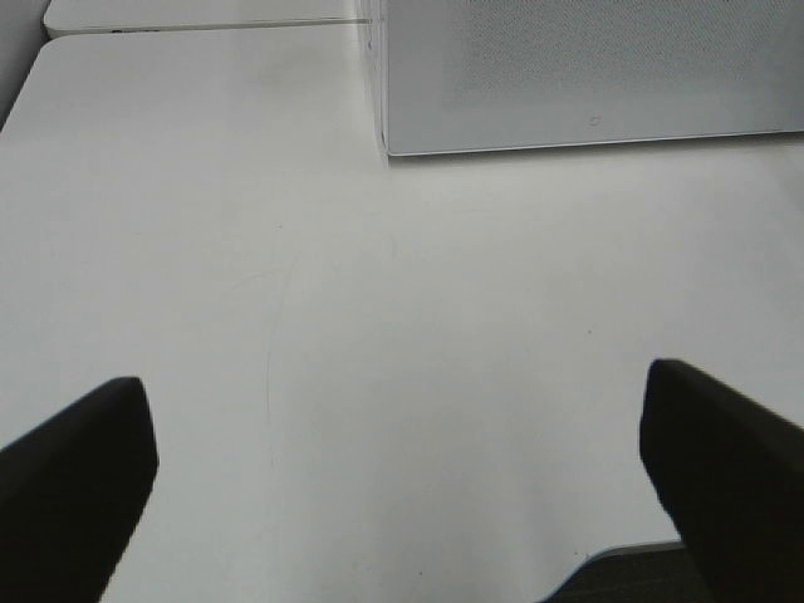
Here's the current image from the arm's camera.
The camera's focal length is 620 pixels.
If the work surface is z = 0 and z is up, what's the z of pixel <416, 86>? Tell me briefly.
Its height is 0.086 meters.
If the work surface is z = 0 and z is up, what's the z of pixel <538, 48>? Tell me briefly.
It's 0.107 meters up.
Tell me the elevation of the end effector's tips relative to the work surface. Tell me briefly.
The drop is 0.244 meters.
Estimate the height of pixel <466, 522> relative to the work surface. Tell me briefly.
It's 0.000 meters up.
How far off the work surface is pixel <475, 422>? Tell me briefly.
Its height is 0.000 meters.
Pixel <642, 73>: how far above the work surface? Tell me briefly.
It's 0.081 meters up.
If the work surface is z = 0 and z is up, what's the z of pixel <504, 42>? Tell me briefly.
It's 0.114 meters up.
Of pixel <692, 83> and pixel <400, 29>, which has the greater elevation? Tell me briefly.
It's pixel <400, 29>.
